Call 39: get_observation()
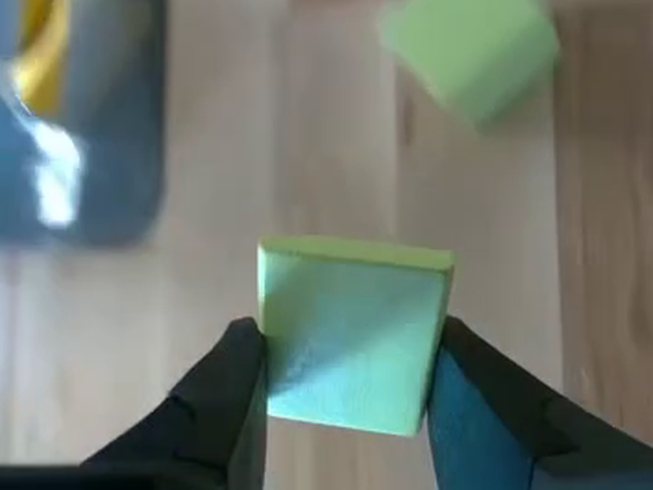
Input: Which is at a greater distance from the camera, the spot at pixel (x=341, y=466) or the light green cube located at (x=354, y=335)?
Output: The spot at pixel (x=341, y=466)
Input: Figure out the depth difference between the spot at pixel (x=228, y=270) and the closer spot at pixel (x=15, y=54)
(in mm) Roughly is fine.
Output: About 47 mm
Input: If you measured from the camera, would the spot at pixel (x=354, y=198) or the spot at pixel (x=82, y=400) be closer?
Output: The spot at pixel (x=354, y=198)
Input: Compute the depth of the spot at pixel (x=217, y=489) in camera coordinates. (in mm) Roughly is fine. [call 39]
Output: About 61 mm
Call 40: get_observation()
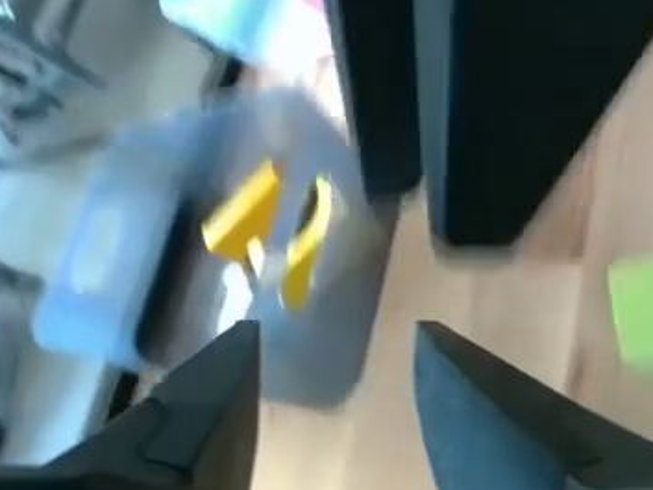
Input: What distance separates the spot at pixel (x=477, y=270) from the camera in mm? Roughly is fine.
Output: About 264 mm
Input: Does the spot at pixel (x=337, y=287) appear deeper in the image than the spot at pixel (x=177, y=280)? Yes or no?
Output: No
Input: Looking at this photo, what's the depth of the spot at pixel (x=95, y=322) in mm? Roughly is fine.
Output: About 370 mm
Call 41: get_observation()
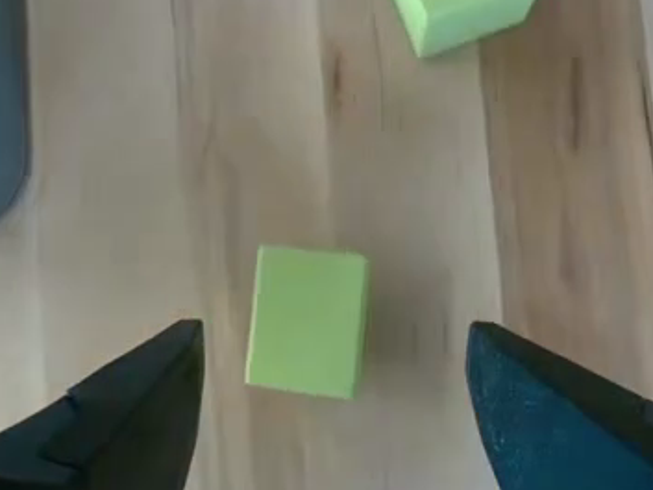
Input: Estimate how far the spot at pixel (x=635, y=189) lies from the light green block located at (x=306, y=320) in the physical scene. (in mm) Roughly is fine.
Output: About 96 mm
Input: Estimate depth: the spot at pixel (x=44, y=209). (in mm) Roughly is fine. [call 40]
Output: About 3418 mm
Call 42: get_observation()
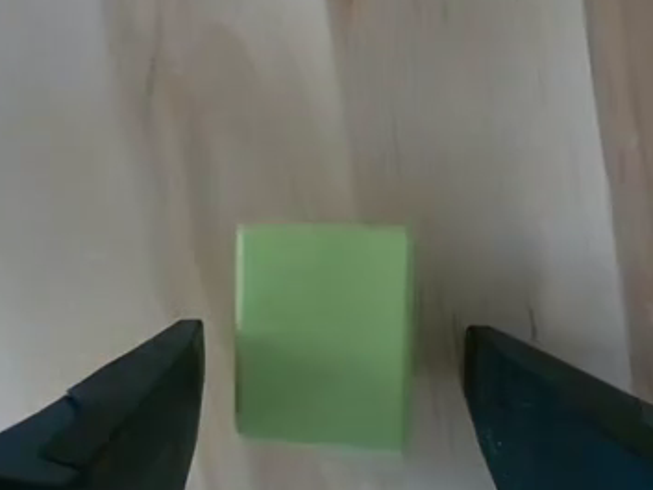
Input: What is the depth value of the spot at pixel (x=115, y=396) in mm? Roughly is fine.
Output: About 72 mm
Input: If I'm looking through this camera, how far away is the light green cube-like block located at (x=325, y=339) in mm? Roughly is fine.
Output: About 95 mm
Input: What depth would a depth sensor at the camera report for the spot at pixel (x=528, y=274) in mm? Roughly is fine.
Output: About 110 mm
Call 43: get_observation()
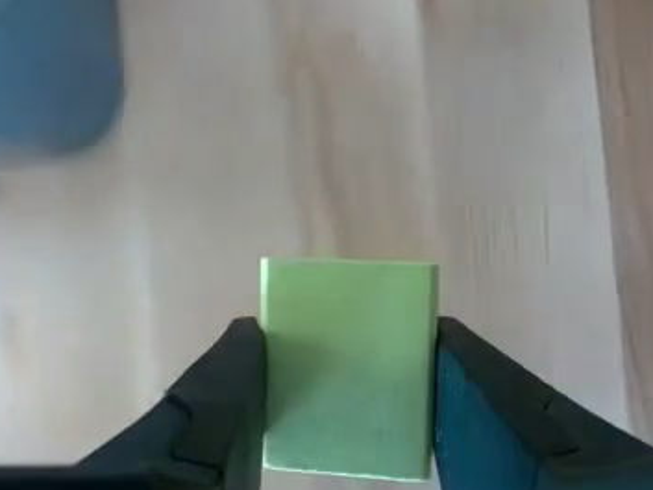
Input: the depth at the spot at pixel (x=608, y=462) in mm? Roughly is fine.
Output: About 63 mm
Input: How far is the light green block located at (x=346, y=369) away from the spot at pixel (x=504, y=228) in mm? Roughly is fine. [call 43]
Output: About 86 mm
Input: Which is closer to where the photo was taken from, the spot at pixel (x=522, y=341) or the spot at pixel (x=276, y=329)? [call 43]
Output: The spot at pixel (x=276, y=329)
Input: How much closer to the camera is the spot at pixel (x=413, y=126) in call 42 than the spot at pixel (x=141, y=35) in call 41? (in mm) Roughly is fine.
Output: 70 mm
